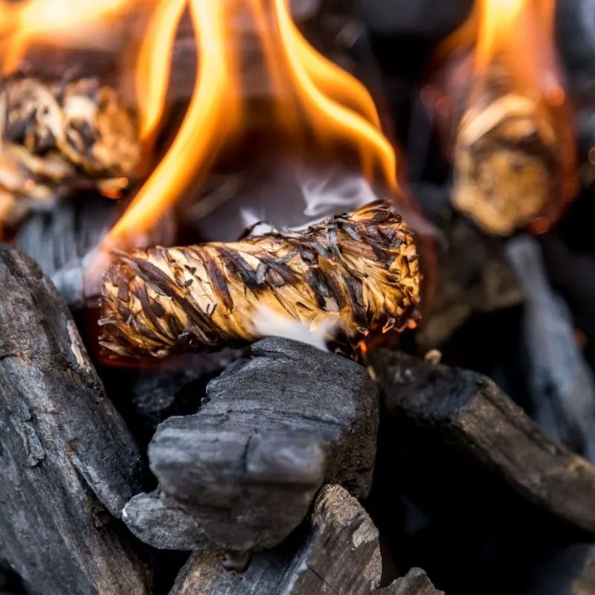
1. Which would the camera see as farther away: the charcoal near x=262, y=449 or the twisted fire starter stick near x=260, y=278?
twisted fire starter stick
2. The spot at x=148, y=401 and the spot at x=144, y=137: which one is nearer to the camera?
spot at x=148, y=401
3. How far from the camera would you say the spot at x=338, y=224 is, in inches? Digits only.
8.9
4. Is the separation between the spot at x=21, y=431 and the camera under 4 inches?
no
